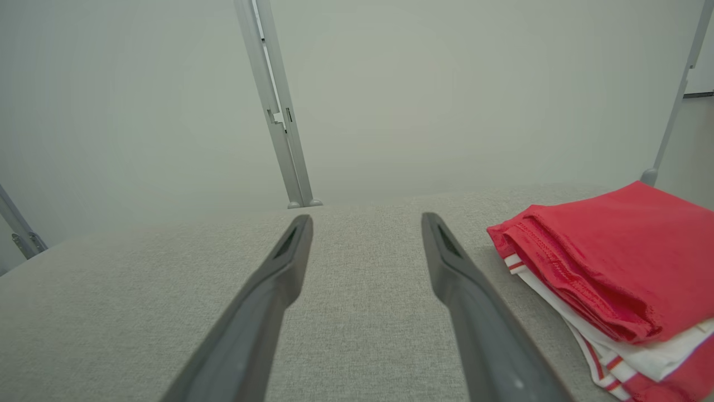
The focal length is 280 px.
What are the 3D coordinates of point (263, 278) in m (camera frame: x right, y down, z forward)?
(-0.027, 0.023, 0.081)

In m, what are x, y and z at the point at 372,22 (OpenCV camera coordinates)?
(0.036, -0.395, 0.604)

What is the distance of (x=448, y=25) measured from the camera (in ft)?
1.969

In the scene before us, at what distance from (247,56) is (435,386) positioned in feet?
2.383

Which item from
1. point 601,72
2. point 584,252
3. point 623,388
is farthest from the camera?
point 601,72

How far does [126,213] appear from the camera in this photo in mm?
871

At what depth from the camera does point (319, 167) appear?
2.504 feet

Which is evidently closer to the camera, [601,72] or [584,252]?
[584,252]

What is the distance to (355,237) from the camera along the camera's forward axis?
14.38 inches

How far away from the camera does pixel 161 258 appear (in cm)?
38.4

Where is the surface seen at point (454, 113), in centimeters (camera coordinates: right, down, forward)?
(24.4, -21.6, 68.1)

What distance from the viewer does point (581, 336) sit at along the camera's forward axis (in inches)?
8.09

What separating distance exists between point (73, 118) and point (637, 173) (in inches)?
61.85

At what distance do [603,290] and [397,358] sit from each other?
0.159 metres

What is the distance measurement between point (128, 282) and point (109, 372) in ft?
0.463

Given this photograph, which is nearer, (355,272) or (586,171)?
(355,272)

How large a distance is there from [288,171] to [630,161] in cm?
92.7

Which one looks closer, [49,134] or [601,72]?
[601,72]

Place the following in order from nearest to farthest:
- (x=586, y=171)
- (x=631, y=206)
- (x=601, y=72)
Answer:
(x=631, y=206)
(x=601, y=72)
(x=586, y=171)

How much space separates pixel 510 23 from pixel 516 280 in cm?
59.8

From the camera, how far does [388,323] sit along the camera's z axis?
0.241m

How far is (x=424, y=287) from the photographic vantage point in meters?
0.272

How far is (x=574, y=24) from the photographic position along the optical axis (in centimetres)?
58.5
